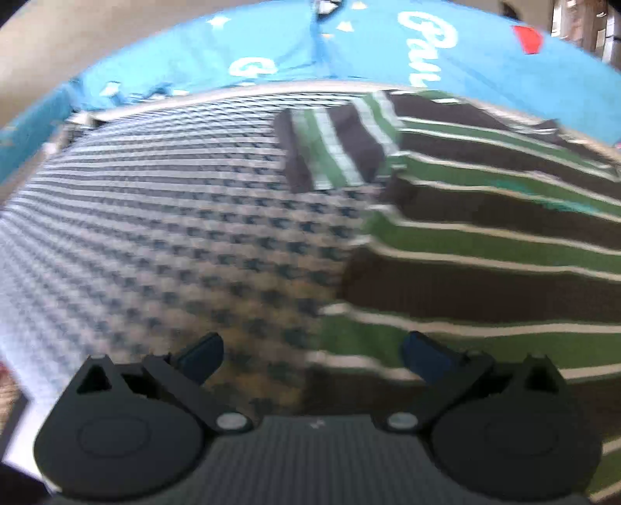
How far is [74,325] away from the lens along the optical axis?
0.172 meters

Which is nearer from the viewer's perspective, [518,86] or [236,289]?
[236,289]

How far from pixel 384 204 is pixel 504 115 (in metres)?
0.305

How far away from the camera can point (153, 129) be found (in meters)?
0.383

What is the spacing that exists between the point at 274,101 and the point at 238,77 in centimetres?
13.7

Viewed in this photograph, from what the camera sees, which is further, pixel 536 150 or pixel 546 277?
pixel 536 150

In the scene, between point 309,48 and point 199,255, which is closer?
point 199,255

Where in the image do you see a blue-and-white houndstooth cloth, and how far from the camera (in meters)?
[155,233], 0.228 meters

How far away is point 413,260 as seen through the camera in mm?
181

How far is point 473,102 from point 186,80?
51.5cm

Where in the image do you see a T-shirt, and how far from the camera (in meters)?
(485,241), 0.185 meters

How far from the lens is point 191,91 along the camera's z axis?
442 mm

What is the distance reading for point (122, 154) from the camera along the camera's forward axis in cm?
35.2

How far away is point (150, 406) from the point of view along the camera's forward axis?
0.193ft

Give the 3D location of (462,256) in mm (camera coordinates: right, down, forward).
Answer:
(98, -8, 178)

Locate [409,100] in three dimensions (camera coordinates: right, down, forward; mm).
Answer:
(113, -205, 298)

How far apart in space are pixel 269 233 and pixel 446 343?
14.4 cm

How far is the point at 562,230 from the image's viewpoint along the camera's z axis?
0.601 feet

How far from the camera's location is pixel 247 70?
410 millimetres
